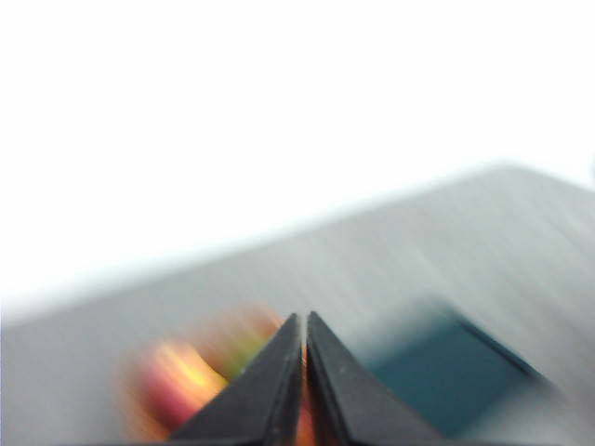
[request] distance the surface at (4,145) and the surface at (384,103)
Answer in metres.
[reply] Approximately 0.642 metres.
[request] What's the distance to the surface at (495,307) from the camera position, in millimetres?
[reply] Approximately 679 millimetres.
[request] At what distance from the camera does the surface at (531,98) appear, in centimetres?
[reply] Approximately 102.1 centimetres.
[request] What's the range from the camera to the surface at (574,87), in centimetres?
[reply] Approximately 98.4 centimetres.
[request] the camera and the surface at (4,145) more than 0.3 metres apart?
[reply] Yes.
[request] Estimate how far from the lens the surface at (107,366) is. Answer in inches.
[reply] Approximately 23.3 inches.
